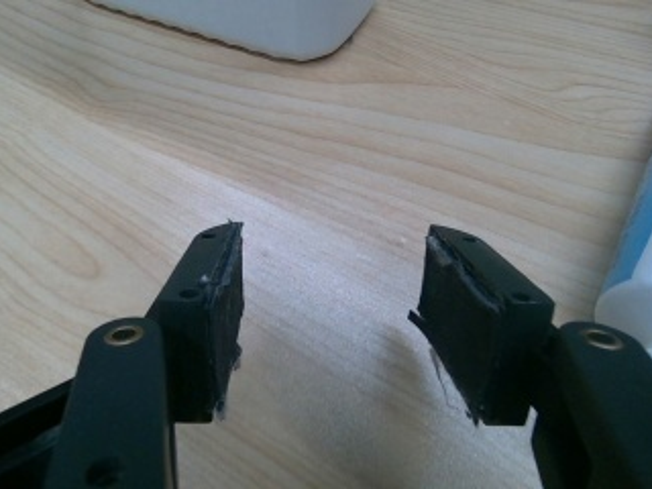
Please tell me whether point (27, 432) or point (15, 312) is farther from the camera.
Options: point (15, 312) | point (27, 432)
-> point (15, 312)
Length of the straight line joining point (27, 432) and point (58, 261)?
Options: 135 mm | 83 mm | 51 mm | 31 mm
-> 83 mm
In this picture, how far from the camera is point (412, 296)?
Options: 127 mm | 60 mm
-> 127 mm
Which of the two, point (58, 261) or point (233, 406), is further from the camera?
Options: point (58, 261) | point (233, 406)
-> point (58, 261)
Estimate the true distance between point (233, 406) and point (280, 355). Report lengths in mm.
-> 17 mm
